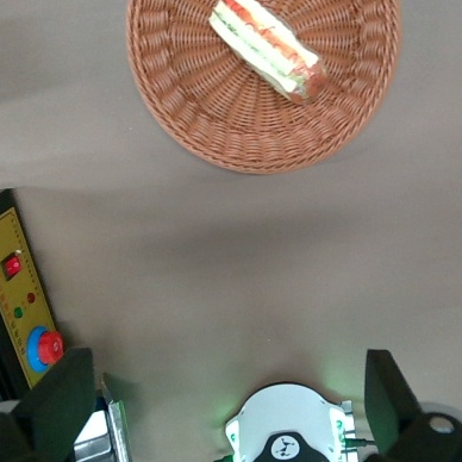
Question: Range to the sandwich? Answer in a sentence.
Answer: The camera sees the sandwich at a depth of 45.5cm.

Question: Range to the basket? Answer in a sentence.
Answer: The camera sees the basket at a depth of 54.8cm.

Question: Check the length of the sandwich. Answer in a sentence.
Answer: Measured end to end, the sandwich is approximately 14.3cm.

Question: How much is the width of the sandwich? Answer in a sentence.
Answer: The sandwich has a width of 5.2cm.

